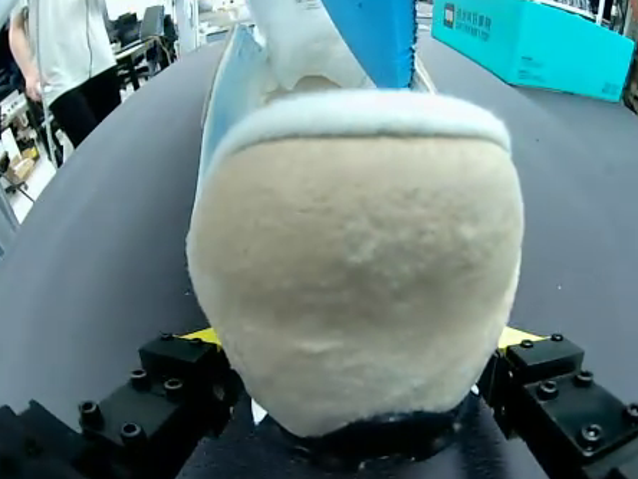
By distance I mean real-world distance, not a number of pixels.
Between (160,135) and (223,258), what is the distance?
32.1cm

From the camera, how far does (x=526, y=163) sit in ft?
0.676

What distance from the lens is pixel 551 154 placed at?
0.213 m

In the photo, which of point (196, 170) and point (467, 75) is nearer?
point (196, 170)

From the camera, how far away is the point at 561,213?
0.539 ft

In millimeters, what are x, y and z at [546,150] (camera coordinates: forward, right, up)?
(218, 215, 82)

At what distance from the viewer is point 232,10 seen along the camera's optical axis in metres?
3.093

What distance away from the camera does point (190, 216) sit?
0.657ft

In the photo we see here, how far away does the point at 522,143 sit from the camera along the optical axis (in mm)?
228

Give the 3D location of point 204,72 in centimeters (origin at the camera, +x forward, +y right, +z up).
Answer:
(47.5, -22.6, 30.1)

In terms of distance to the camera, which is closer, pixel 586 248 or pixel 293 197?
pixel 293 197

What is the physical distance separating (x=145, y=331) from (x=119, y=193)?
15.5 cm

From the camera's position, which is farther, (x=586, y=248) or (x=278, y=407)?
(x=586, y=248)

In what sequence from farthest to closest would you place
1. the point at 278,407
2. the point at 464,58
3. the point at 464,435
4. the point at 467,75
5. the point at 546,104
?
the point at 464,58 → the point at 467,75 → the point at 546,104 → the point at 464,435 → the point at 278,407

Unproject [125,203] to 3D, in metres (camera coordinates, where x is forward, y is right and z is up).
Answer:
(0.221, -0.169, 0.026)

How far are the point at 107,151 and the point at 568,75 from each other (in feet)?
2.235

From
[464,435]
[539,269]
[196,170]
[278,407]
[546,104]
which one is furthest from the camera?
[546,104]

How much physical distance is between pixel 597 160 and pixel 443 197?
1.026 feet

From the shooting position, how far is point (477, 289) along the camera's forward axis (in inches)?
2.01

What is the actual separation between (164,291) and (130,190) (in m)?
0.132

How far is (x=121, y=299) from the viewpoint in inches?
6.16

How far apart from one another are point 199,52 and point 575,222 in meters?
0.869

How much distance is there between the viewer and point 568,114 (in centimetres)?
27.2
